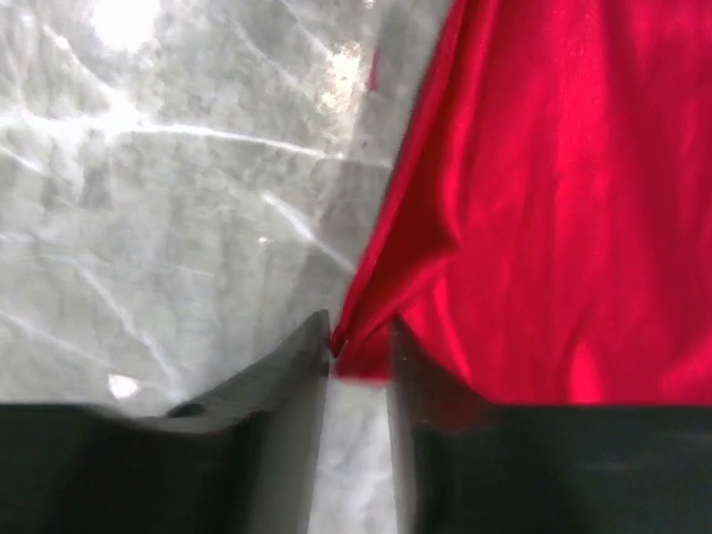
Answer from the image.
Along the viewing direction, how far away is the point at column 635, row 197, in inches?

About 7.6 inches.

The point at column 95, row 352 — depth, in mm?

About 160 millimeters.

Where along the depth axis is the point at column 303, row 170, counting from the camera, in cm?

About 16.3 centimeters.

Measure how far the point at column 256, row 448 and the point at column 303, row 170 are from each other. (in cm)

About 11.0 centimeters.

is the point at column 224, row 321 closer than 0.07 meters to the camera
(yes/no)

No.

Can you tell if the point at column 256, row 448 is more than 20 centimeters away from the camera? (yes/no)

No.

